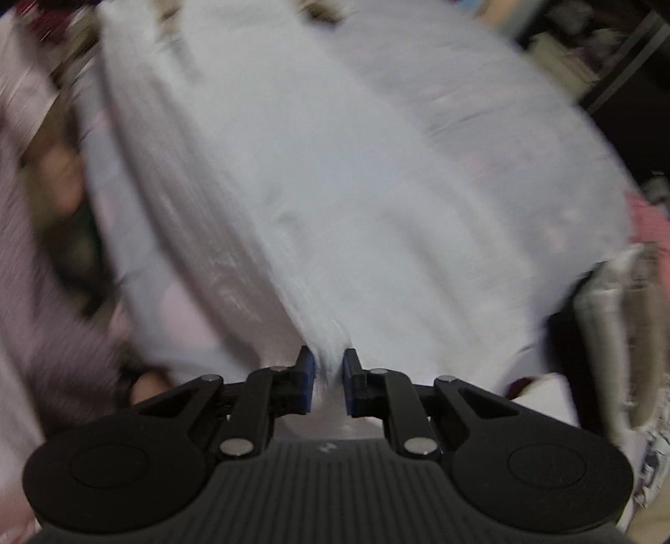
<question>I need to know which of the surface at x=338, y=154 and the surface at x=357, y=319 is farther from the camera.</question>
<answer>The surface at x=338, y=154.</answer>
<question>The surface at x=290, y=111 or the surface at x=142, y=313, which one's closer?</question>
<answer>The surface at x=142, y=313.</answer>
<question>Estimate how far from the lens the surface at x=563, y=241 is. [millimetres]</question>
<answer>450 millimeters.</answer>
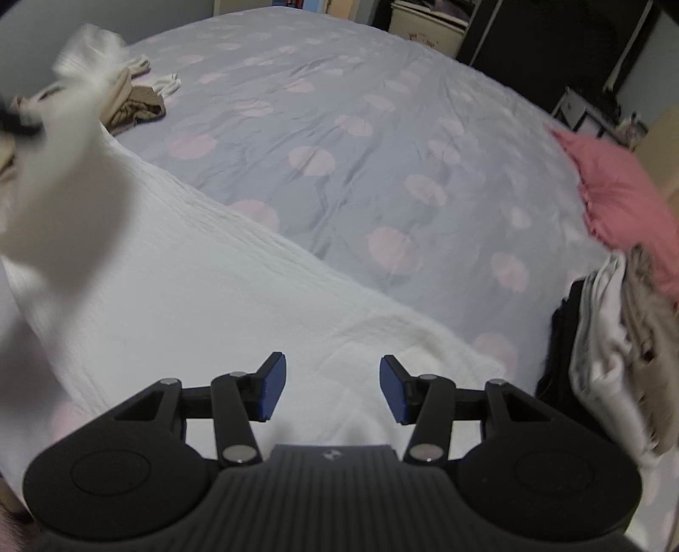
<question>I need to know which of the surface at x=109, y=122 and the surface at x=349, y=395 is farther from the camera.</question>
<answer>The surface at x=109, y=122.</answer>
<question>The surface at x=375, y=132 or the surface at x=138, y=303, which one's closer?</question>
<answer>The surface at x=138, y=303.</answer>
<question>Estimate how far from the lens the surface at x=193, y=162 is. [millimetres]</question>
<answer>389 millimeters.</answer>
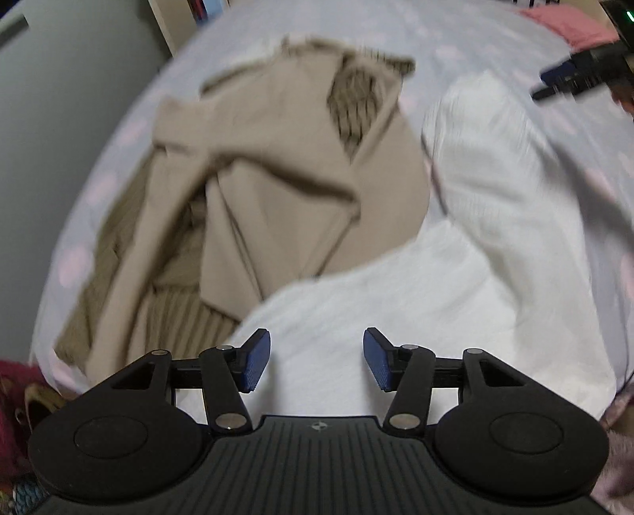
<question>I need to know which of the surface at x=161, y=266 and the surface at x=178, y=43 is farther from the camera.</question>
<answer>The surface at x=178, y=43.</answer>
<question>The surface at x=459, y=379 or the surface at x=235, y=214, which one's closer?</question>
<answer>The surface at x=459, y=379.</answer>
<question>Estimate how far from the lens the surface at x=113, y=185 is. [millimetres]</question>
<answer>407 millimeters.</answer>
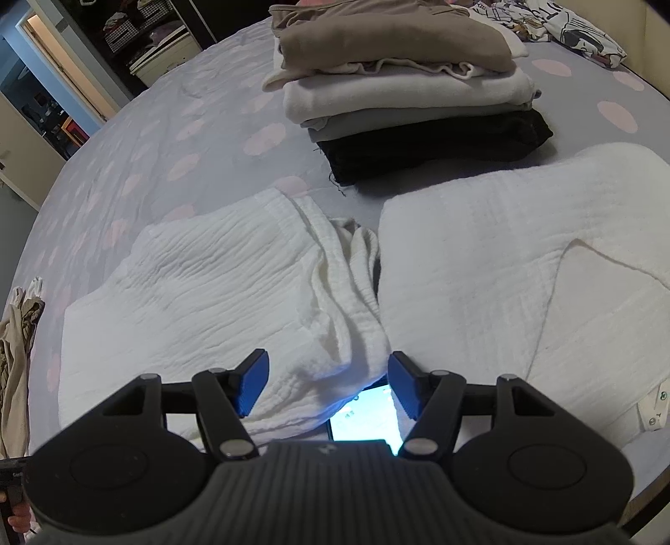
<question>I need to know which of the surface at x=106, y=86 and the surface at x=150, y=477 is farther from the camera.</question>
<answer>The surface at x=106, y=86.</answer>
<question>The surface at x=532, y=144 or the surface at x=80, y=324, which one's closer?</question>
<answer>The surface at x=532, y=144.</answer>
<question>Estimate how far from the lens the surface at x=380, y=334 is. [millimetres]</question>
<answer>176 millimeters.</answer>
